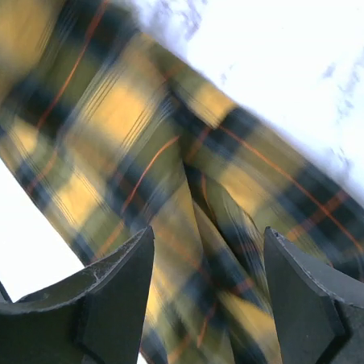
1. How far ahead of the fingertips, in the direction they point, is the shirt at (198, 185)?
125 mm
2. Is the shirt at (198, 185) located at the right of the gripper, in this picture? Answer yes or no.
no
